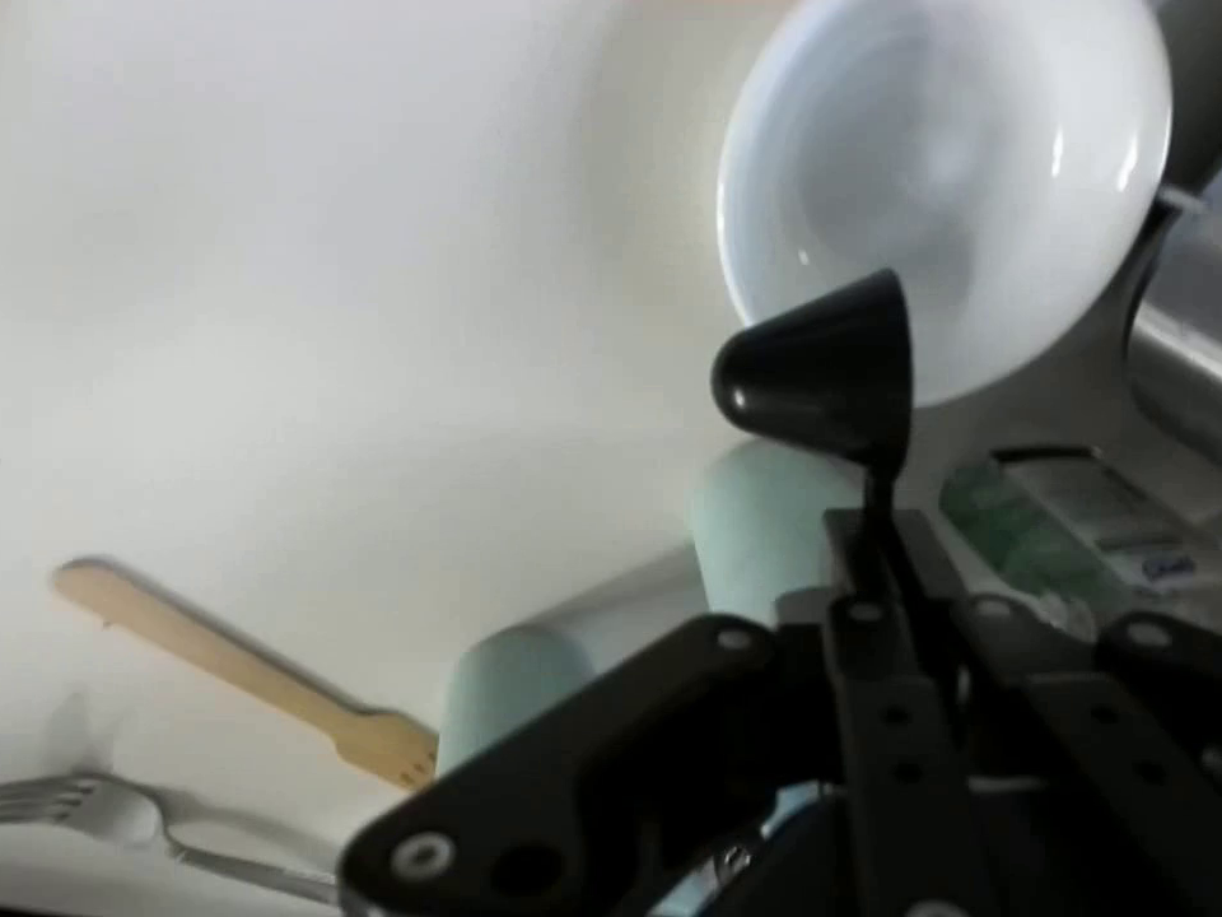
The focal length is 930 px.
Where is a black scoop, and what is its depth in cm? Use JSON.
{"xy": [825, 371], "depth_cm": 15.4}
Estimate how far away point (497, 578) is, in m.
0.33
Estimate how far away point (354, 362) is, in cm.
27.3
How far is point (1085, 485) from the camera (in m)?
0.35
